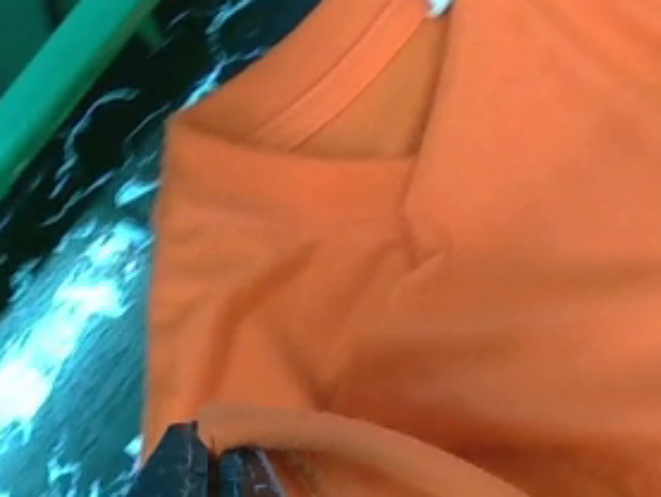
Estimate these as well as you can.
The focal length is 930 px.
[request] Please report the distance between the lens and pixel (249, 256). (Unit: cm) Answer in JSON.
[reply] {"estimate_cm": 27.7}
[request] What's the range from the camera to pixel (125, 132) (cm)? Answer in JSON.
[reply] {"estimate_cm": 29.0}
[request] Need depth of pixel (134, 139) from the camera. (Unit: cm) Answer in JSON.
[reply] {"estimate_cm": 29.0}
[request] Checking: how far is pixel (533, 151) from my camera right now (cm)? Answer in JSON.
[reply] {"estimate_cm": 28.7}
[request] How far apart, point to point, are pixel (146, 228) and pixel (249, 256) (cm)? Answer in JSON.
[reply] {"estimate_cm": 3.6}
[request] Please tell me the depth of pixel (96, 469) as seen from the camera. (Unit: cm) Answer in JSON.
[reply] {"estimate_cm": 28.4}
[request] Tell me the distance from the camera to pixel (146, 228). (Unit: cm) Answer in JSON.
[reply] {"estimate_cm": 28.9}
[request] Estimate how far from the lens pixel (270, 189) is. (Unit: cm) Answer in JSON.
[reply] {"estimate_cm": 28.1}
